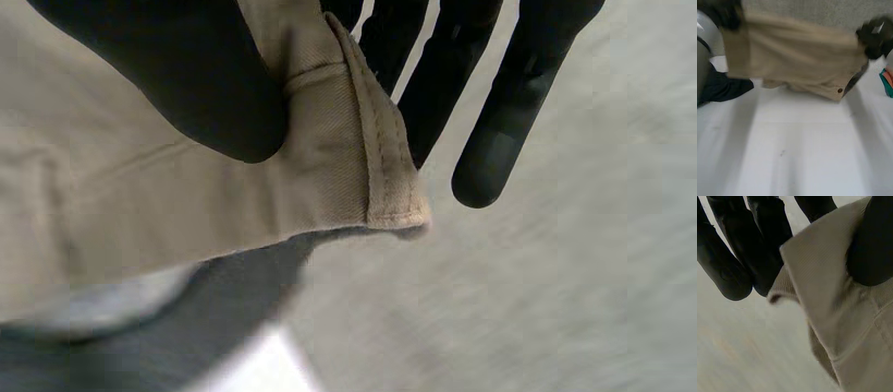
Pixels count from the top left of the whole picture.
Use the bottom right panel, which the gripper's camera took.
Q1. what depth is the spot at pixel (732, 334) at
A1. 0.643 m, roughly.

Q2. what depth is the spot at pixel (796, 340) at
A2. 0.644 m, roughly.

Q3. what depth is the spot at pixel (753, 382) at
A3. 0.633 m, roughly.

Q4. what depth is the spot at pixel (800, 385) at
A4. 0.635 m, roughly.

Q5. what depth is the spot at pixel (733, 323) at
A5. 0.645 m, roughly.

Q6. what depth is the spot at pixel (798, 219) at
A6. 0.706 m, roughly.

